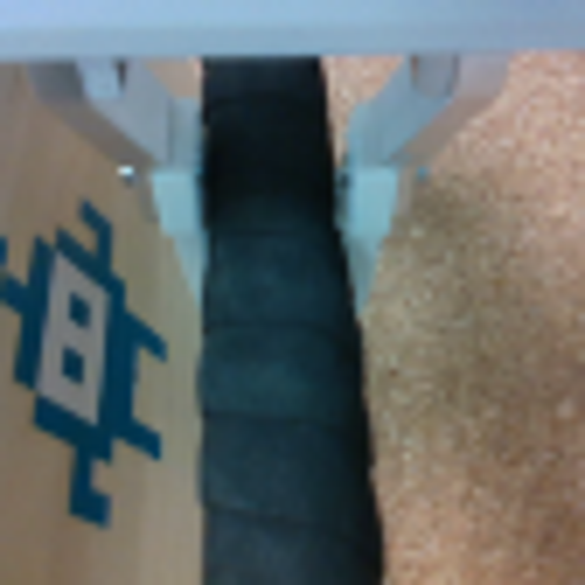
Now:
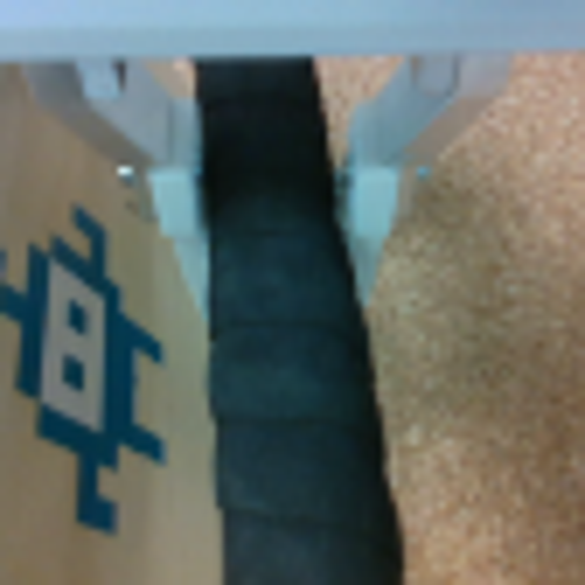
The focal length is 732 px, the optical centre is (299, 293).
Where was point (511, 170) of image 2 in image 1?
out of view
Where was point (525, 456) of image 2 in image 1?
out of view
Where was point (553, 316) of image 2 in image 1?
out of view
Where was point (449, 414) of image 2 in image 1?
out of view
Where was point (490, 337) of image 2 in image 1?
out of view
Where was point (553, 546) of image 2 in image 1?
out of view
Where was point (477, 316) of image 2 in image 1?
out of view
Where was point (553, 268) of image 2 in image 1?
out of view
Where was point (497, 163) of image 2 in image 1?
out of view
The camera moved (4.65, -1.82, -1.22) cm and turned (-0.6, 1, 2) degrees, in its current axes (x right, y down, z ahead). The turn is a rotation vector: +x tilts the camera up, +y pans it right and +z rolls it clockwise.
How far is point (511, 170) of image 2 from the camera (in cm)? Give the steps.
Match in image 1: out of view, so can't triangulate
Depth ≈ 30.6 cm
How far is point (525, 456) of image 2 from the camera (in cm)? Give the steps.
Match in image 1: out of view, so can't triangulate
Depth ≈ 25.5 cm
